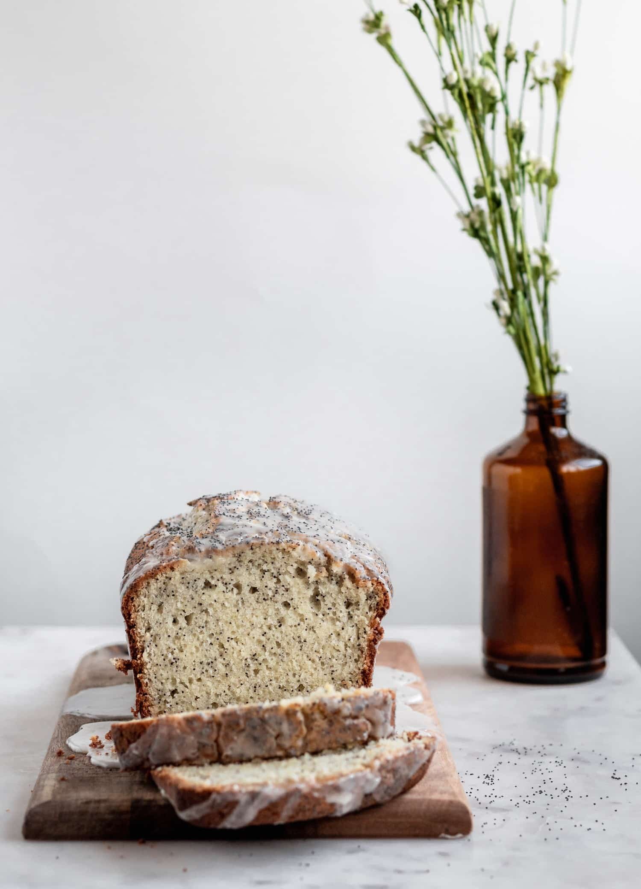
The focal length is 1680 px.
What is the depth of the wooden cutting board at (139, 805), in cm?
68.9
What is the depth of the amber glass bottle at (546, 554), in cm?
86.5
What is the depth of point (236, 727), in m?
0.703
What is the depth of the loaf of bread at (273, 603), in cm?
78.1
